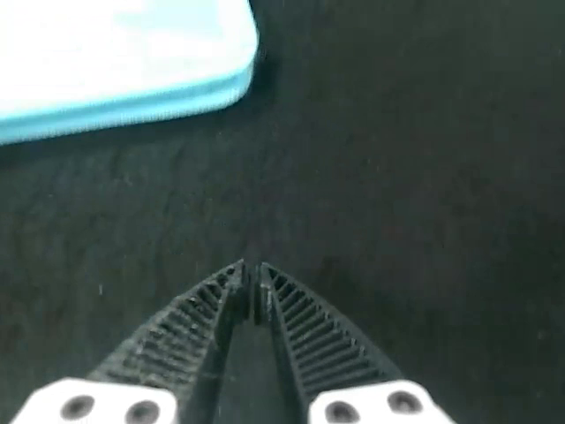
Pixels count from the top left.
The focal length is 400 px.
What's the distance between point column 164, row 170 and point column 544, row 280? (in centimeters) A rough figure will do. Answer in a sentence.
Measured point to point, point column 164, row 170 and point column 544, row 280 are 18 centimeters apart.
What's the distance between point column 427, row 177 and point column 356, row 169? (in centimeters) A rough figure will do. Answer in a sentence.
Measured point to point, point column 427, row 177 and point column 356, row 169 are 3 centimeters apart.
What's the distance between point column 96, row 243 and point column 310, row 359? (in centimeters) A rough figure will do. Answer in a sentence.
Measured point to point, point column 96, row 243 and point column 310, row 359 are 12 centimeters apart.
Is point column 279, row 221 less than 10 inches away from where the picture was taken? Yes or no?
yes
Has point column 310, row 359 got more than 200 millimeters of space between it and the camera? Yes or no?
no
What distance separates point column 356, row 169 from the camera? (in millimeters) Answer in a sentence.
The depth of point column 356, row 169 is 190 millimeters.
